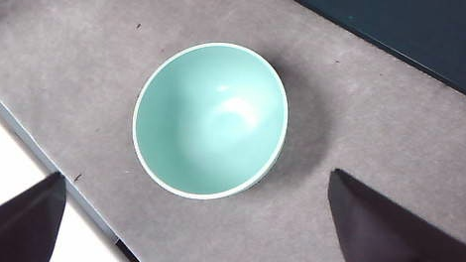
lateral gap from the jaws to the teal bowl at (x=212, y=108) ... 0.5 inches right
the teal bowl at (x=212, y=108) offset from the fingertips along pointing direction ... 9.6 inches
